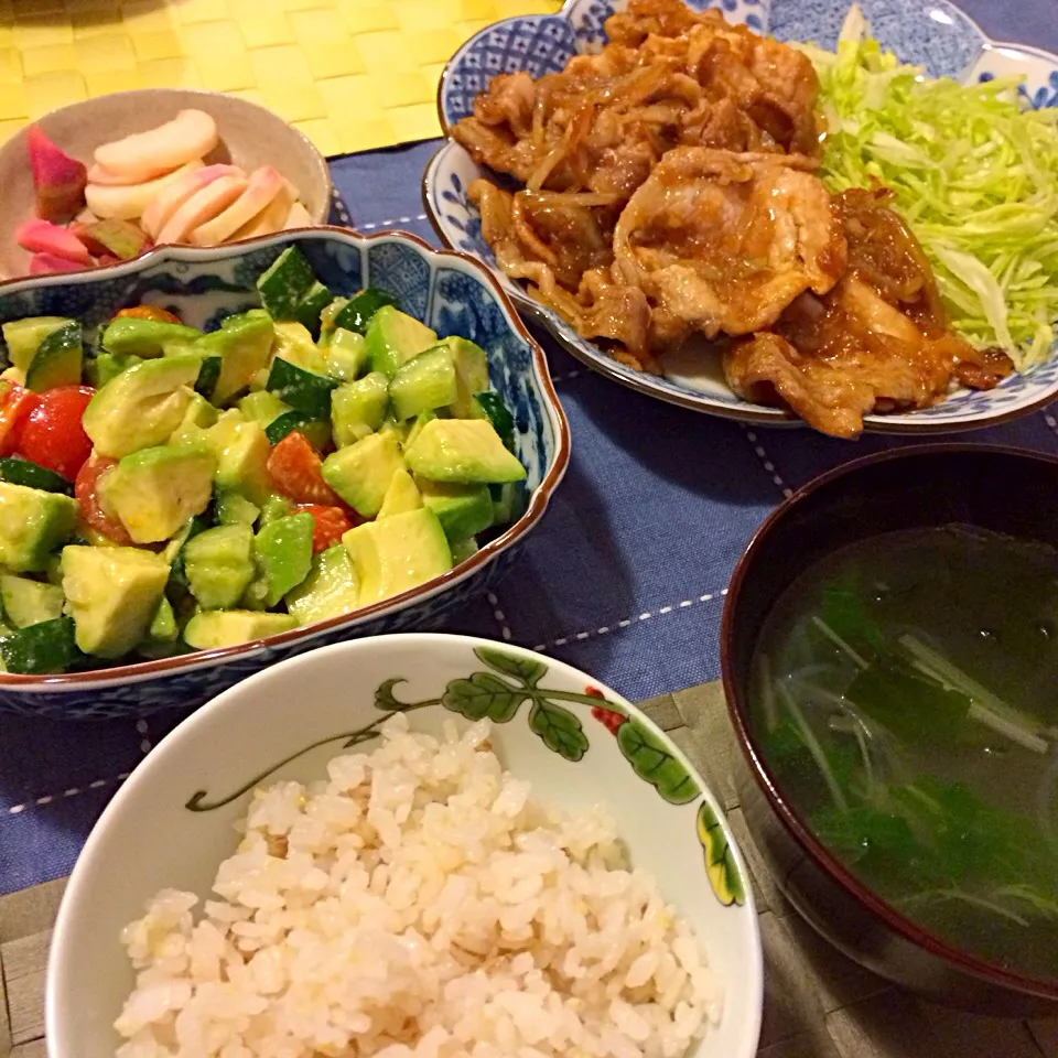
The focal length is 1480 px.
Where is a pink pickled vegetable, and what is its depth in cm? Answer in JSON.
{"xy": [55, 179], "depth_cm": 39.6}
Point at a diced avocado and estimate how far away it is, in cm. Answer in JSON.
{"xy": [462, 453], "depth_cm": 32.4}
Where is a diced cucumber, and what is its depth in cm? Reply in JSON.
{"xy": [325, 587], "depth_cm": 32.0}
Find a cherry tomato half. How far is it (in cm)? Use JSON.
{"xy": [57, 430], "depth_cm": 33.2}
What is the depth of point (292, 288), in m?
0.362
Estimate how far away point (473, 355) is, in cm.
35.5
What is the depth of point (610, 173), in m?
0.412
